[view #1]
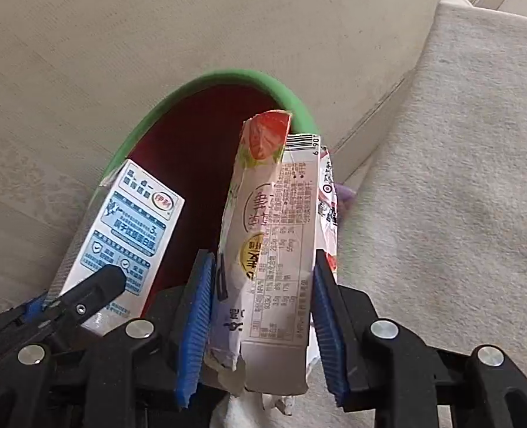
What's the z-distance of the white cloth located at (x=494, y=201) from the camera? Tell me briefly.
19.1 cm or so.

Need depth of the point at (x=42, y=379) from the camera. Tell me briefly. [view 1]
About 6.4 cm.

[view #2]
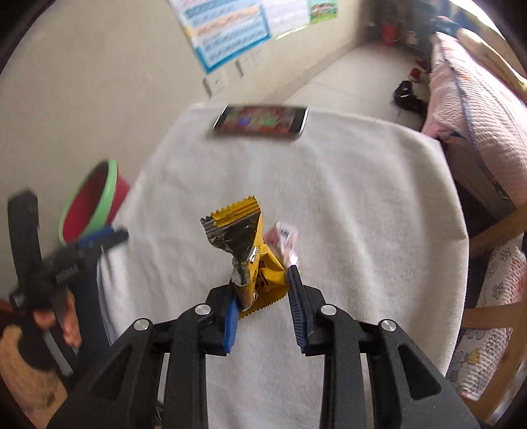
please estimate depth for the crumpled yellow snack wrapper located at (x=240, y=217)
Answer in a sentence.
It's 8.5 cm away.

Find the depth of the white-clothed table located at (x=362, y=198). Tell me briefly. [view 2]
22.7 cm or so.

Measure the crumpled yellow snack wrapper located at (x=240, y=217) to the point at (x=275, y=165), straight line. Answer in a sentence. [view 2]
I'd say 20.6 cm.

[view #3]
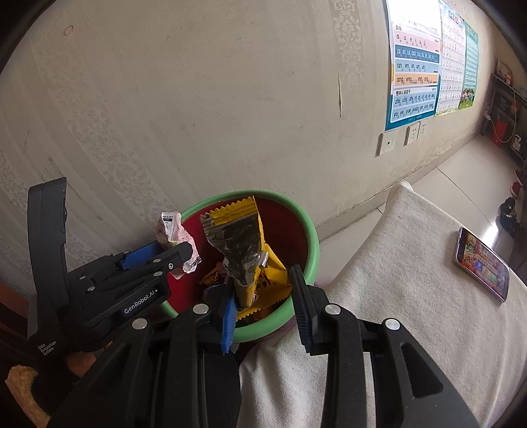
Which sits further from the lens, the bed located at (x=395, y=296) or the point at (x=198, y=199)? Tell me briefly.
Looks like the point at (x=198, y=199).

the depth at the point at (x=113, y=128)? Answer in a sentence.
I'd estimate 24.5 cm.

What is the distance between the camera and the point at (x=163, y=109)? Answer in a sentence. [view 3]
I'd estimate 26.9 cm.

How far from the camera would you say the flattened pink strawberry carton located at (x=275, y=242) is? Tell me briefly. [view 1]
Close to 11.6 cm.

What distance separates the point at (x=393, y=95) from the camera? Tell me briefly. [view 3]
Depth: 41.4 cm.

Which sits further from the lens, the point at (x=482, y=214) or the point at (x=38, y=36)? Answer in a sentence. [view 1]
The point at (x=38, y=36), it's more distant.

